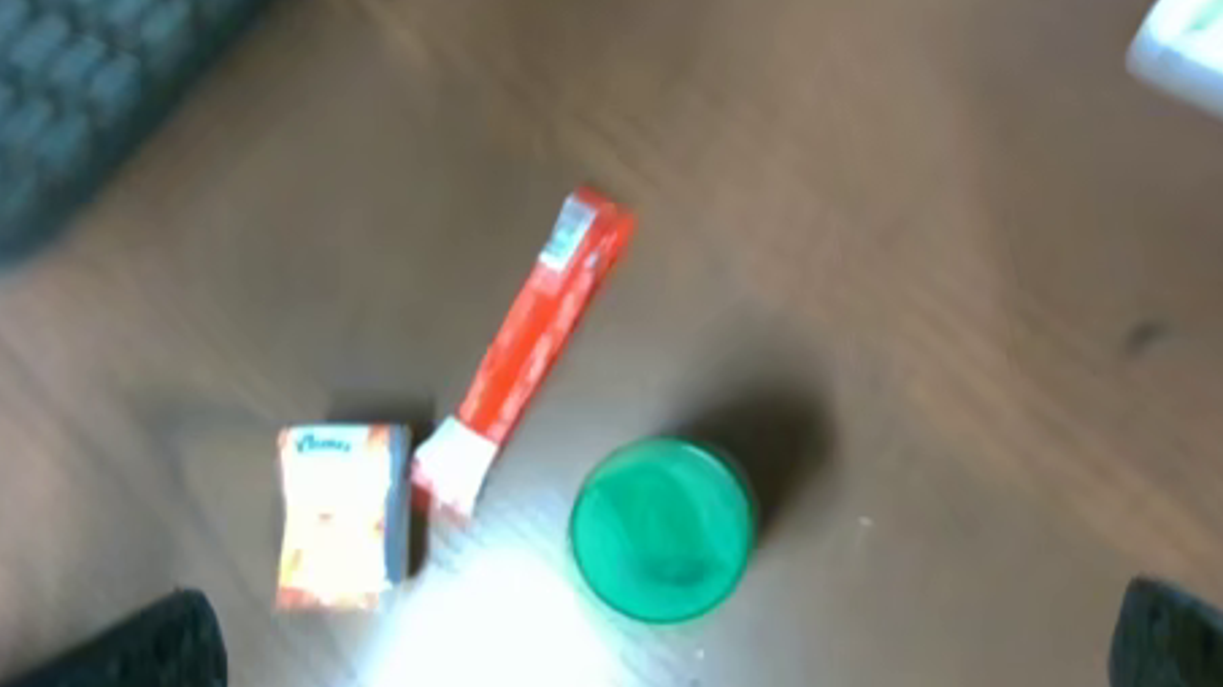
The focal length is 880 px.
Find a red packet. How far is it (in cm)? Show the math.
Location: (591, 231)
Edges: (433, 501), (606, 201)
Apparent size = √((606 - 433)² + (501 - 201)²) = 346 px
Physical size ≈ 16.0 cm
Depth = focal length × physical size / apparent size = 880 × 16.0 / 346 = 40.7 cm
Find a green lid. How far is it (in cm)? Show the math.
Location: (664, 520)
Edges: (572, 530), (753, 530)
Apparent size = 753 - 572 = 181 px
Physical size ≈ 6.5 cm
Depth = focal length × physical size / apparent size = 880 × 6.5 / 181 = 31.6 cm
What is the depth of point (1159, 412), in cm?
36.8
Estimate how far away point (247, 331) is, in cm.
43.6
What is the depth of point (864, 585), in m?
0.379
